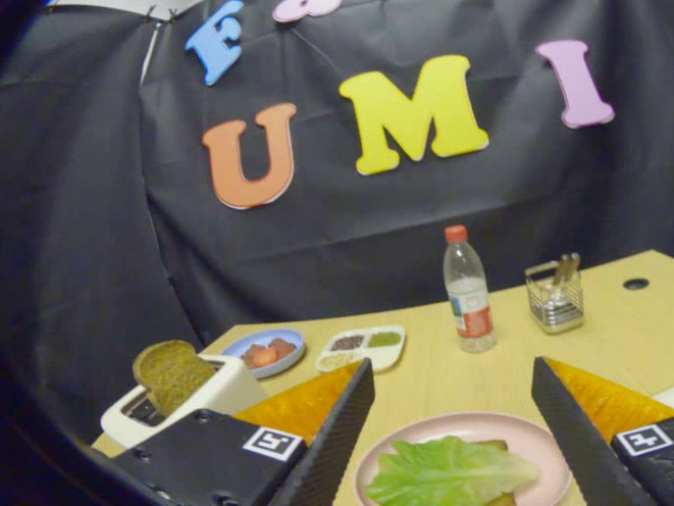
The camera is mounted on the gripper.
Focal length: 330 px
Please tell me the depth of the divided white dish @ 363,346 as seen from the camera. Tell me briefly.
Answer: The camera is separated from the divided white dish @ 363,346 by 618 millimetres.
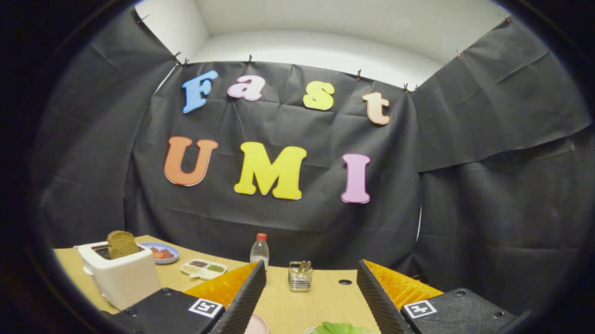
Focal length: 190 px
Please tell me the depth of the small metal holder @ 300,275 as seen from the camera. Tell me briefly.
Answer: The camera is separated from the small metal holder @ 300,275 by 544 millimetres.
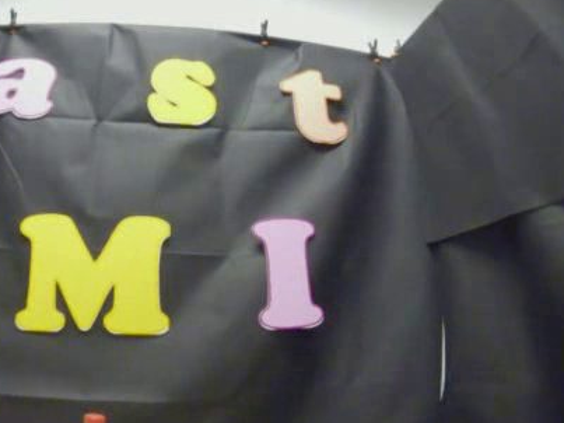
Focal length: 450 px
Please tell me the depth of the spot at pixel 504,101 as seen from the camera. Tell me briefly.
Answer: The camera is separated from the spot at pixel 504,101 by 979 millimetres.
